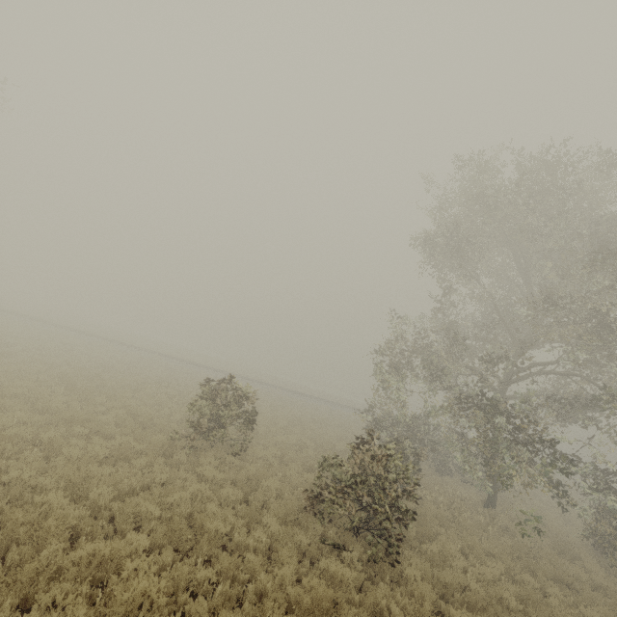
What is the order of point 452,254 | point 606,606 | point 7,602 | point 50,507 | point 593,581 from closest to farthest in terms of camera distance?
point 7,602
point 50,507
point 606,606
point 593,581
point 452,254

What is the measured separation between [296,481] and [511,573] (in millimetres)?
7431

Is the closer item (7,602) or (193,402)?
(7,602)

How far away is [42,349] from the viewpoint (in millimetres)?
21547

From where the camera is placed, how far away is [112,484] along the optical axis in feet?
27.5

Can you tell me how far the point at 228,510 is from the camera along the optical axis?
828 centimetres

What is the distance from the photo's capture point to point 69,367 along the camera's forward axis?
19109 mm

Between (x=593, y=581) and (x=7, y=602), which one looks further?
(x=593, y=581)

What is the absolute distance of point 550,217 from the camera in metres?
14.0

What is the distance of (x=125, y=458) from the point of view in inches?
392

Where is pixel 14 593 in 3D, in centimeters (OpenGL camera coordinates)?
(-455, -442, -478)

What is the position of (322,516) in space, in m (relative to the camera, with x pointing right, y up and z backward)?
(0.43, -6.33, -9.40)

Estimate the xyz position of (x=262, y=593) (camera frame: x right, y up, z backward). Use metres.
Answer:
(-0.92, -5.70, -6.17)

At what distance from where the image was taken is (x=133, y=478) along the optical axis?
28.7 feet

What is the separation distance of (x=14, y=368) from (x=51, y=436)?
10.9 metres

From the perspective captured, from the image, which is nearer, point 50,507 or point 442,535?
point 50,507

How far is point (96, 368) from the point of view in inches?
808

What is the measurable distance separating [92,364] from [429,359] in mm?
21788

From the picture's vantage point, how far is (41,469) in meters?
7.92

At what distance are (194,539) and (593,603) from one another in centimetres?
1194

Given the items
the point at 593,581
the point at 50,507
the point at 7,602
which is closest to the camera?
the point at 7,602
